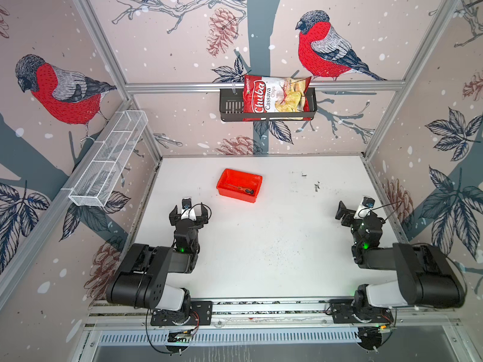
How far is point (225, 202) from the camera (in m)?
1.05
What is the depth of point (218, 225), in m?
0.97
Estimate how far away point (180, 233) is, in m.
0.68
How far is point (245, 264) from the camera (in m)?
0.85
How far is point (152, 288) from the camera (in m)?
0.44
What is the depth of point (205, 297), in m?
0.80
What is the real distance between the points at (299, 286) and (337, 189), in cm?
50.0
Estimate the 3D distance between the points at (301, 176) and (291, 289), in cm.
54.5
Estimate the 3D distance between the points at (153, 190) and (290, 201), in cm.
68.4
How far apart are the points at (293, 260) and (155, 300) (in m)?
0.57
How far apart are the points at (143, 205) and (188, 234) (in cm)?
53.0
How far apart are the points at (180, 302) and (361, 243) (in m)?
0.58
